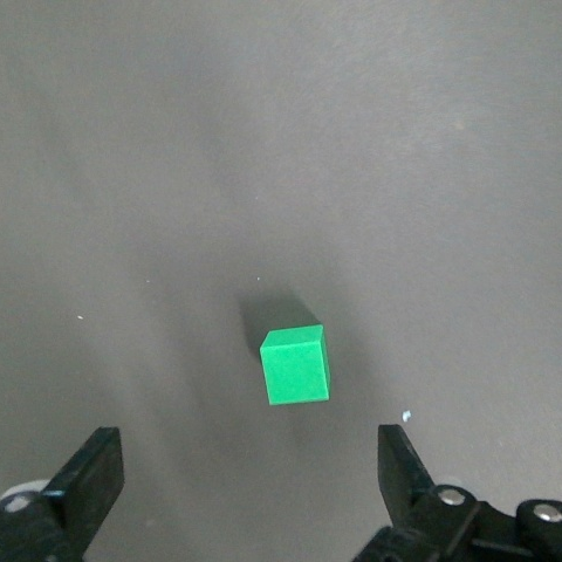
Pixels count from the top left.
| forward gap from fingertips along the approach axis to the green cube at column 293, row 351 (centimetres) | 8.7 |
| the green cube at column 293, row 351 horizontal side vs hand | right |
